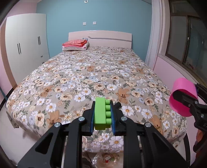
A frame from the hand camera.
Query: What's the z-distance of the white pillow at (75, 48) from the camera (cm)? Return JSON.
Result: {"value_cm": 166}
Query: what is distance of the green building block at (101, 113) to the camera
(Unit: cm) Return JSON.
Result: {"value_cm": 9}
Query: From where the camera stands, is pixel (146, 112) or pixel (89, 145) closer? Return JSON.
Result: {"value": "pixel (89, 145)"}
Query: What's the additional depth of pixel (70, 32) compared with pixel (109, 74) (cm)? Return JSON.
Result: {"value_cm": 100}
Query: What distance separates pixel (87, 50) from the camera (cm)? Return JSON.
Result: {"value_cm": 170}
